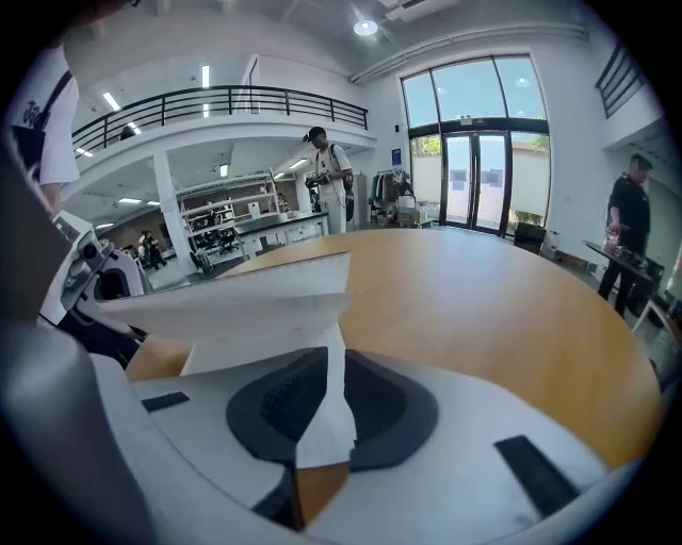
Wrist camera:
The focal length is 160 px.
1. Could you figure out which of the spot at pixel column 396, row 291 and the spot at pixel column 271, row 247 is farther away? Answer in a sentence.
It would be the spot at pixel column 271, row 247.
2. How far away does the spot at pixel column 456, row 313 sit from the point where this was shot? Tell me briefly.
20.8 centimetres, roughly.
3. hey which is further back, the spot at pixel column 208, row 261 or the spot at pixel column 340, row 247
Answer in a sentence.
The spot at pixel column 208, row 261 is more distant.
